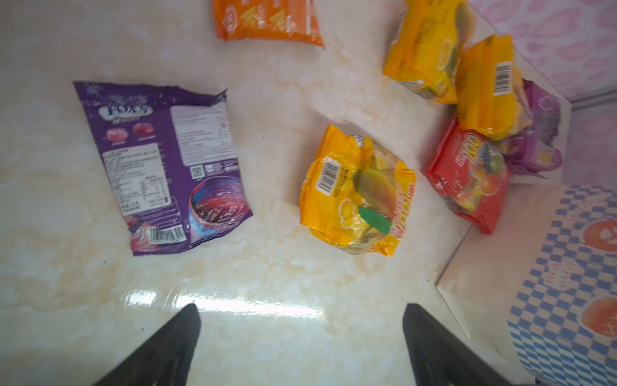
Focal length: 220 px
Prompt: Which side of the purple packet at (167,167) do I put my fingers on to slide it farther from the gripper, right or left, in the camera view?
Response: Right

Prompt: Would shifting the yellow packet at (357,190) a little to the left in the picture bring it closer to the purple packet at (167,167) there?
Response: Yes

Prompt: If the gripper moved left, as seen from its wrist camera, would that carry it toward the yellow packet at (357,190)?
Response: No

